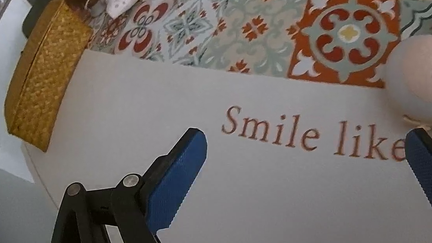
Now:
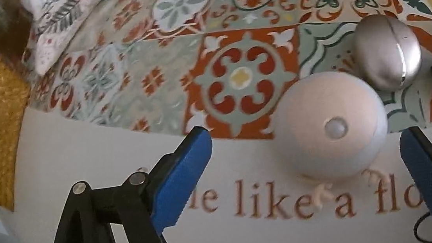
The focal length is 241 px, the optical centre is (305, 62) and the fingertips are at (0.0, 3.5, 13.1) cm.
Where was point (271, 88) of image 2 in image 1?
[376, 45]
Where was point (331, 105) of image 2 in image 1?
out of view
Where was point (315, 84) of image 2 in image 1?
[423, 41]
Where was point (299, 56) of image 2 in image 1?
[400, 23]
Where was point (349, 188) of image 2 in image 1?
out of view
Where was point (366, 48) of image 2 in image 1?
out of view
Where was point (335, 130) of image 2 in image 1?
out of view
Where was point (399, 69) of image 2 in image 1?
out of view
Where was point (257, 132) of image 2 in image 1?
[363, 80]
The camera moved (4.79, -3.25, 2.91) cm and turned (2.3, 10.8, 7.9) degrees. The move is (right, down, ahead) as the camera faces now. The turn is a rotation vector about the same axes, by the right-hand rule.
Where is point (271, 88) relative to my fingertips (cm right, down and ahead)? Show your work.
Same point in image 1: (376, 45)
Lens distortion: small
Without the rotation = (376, 45) rotated by (-2.3, -10.8, -7.9) degrees = (327, 49)
Shift in x = 327 − 271 = 56 px
Pixels from centre = 327 − 305 = 22 px
Depth = (focal length × move right − pixels from centre × move ahead) / shift = (241 × 4.79 − 22 × 2.91) / 56 = (1154.39 − 64.02) / 56 = 1090.37 / 56 = 19.5 cm
Right of the camera = (x − centre x) × depth / focal length = (271 − 305) × 19.5 / 241 = -2.8 cm
Down from the camera = (y − centre y) × depth / focal length = (88 − 62) × 19.5 / 241 = 2.1 cm
From the fingertips = (right, down, depth) − fingertips = (-2.8, 2.1, 19.5) − (0.0, 3.5, 13.1) = (-2.8, -1.4, 6.4) cm
Between the fingers? no
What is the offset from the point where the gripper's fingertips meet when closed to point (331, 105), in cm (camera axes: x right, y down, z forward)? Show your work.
Same point in image 1: out of view, so can't triangulate
Estimated depth ≈ 13.9 cm
Right of the camera = (x − centre x) × depth / focal length = (331 − 305) × 13.9 / 241 = 1.5 cm
Down from the camera = (y − centre y) × depth / focal length = (105 − 62) × 13.9 / 241 = 2.5 cm
From the fingertips = (right, down, depth) − fingertips = (1.5, 2.5, 13.9) − (0.0, 3.5, 13.1) = (1.5, -1.0, 0.8) cm
Between the fingers? maybe
